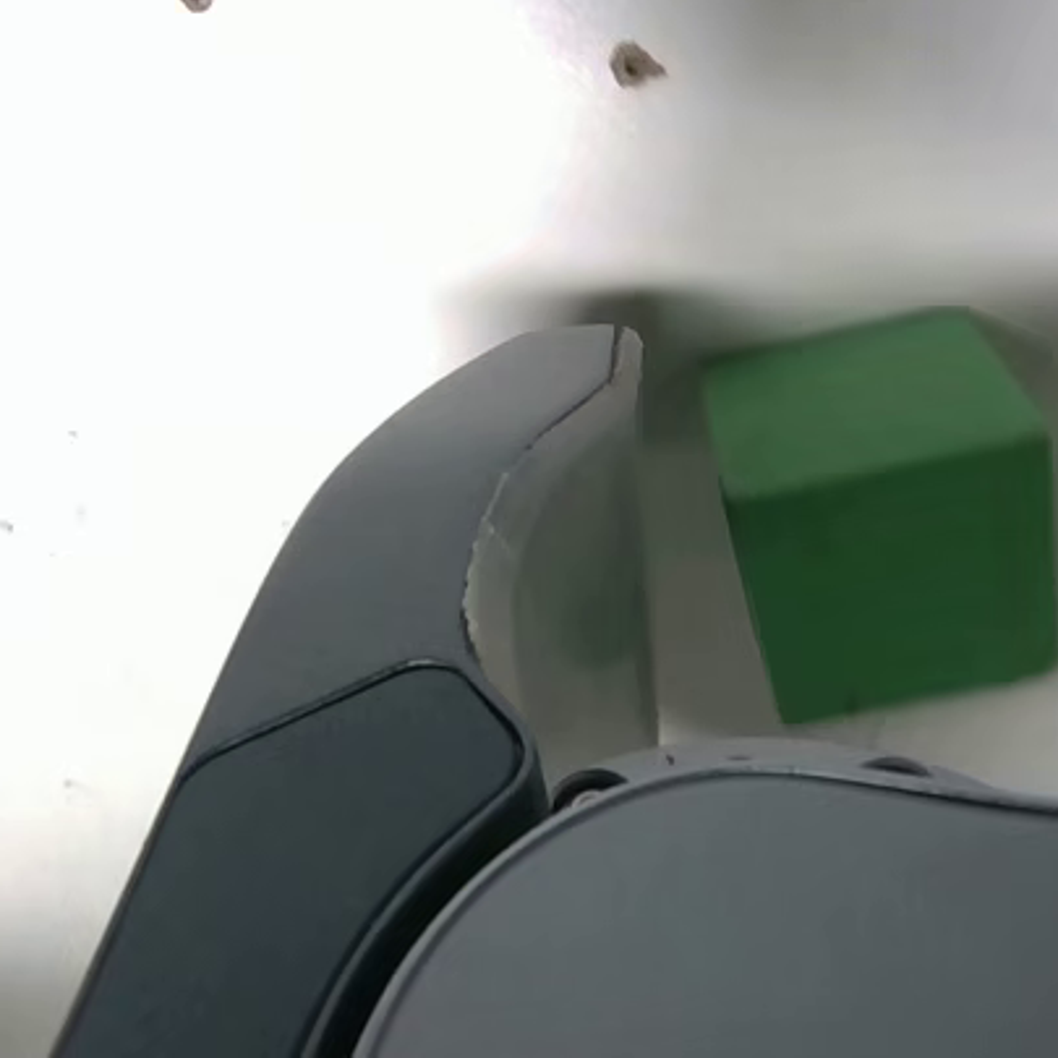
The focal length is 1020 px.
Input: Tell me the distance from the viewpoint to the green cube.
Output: 12.7 cm
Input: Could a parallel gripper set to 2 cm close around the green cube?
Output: No
